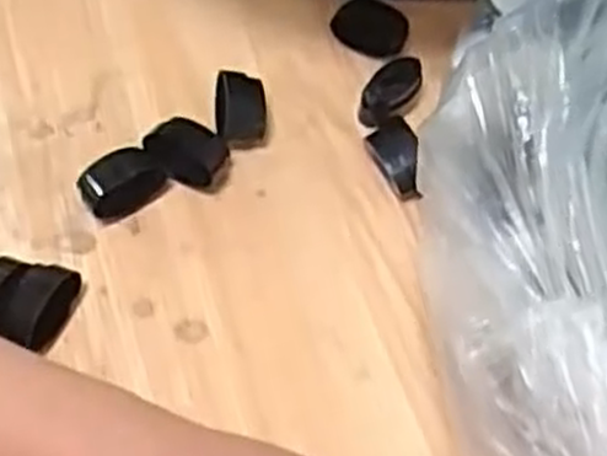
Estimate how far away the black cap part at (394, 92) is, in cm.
41.9
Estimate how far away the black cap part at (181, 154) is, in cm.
39.9
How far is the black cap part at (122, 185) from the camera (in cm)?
39.4
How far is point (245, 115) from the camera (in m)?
0.403
